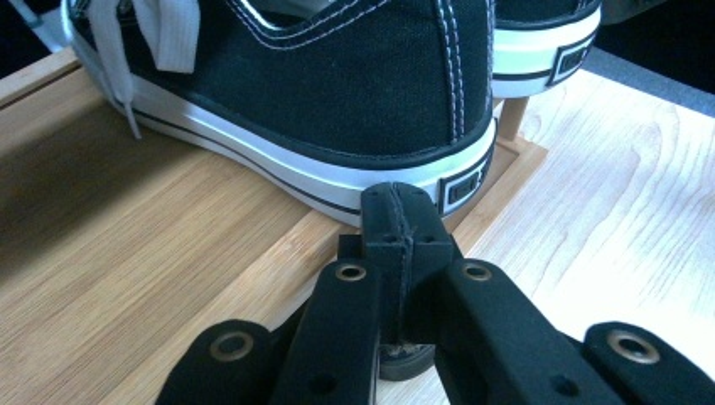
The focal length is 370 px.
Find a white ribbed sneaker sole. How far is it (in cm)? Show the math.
Pixel: (540, 54)
Edge pixels: (542, 30), (553, 85)
Span in the image = √((553 − 542)² + (85 − 30)²) = 56 px
Real span ≈ 2.4 cm
Depth = focal length × real span ÷ span in the image = 370 × 2.4 ÷ 56 = 15.9 cm
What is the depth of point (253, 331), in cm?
6.1
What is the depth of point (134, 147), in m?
0.17
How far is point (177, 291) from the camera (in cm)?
12.8
